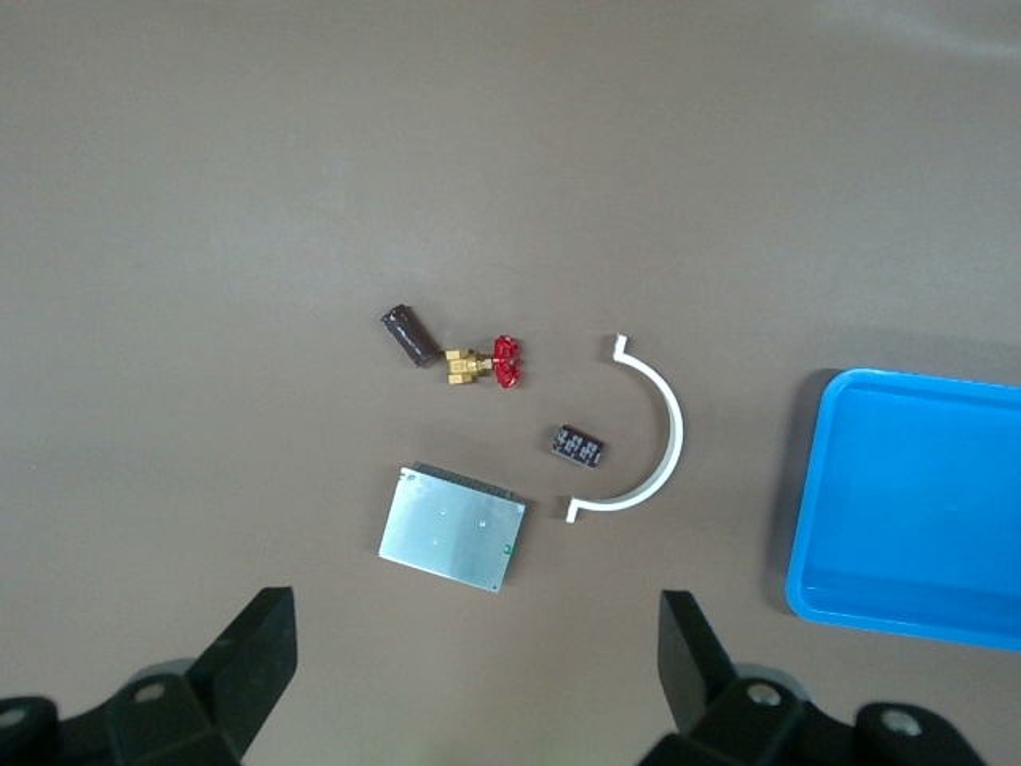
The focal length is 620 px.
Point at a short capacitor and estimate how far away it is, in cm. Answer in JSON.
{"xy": [578, 446], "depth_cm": 62.4}
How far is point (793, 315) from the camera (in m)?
0.622
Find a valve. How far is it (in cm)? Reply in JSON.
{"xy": [484, 363], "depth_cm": 62.3}
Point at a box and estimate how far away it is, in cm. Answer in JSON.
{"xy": [455, 527], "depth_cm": 62.4}
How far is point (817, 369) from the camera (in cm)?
62.7
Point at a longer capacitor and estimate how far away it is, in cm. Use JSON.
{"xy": [407, 335], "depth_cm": 61.8}
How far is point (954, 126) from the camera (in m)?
0.595
